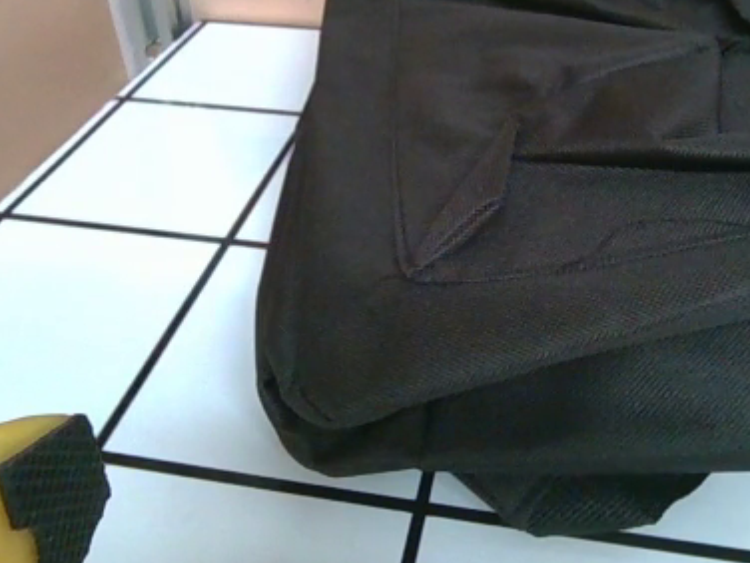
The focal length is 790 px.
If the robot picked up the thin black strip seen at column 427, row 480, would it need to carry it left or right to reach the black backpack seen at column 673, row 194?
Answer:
right
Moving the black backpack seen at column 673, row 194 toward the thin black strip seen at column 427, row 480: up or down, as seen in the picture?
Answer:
down
